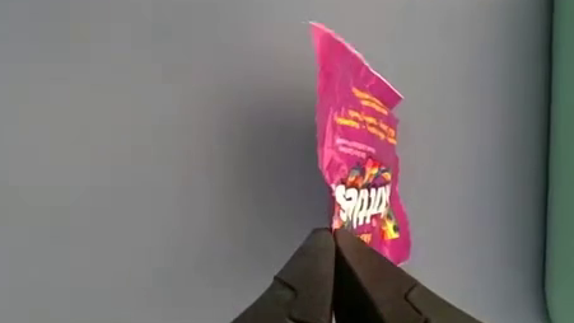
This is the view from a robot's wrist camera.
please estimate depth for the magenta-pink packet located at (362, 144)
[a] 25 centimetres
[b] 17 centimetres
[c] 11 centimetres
c
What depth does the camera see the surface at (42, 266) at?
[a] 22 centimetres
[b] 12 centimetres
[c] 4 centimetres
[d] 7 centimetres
b
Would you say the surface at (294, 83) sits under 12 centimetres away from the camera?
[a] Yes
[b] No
b
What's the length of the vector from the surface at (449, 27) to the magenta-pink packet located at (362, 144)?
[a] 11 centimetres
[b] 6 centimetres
a
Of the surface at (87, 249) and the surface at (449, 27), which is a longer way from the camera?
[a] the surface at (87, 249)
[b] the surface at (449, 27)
b
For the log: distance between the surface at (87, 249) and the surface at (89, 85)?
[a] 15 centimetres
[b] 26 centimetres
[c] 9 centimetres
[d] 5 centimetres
d
